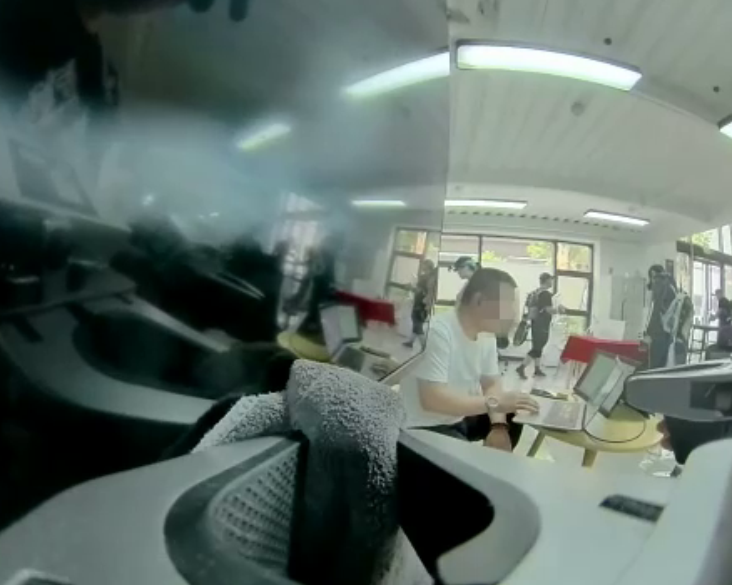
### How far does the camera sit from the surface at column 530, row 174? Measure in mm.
3181 millimetres

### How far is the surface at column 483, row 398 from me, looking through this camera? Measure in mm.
901 millimetres

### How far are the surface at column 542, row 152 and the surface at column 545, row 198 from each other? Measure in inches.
37.4 inches

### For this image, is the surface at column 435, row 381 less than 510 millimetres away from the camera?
Nope

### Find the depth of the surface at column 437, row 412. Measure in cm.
90.1 centimetres

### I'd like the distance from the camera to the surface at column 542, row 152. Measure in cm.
270.6 centimetres

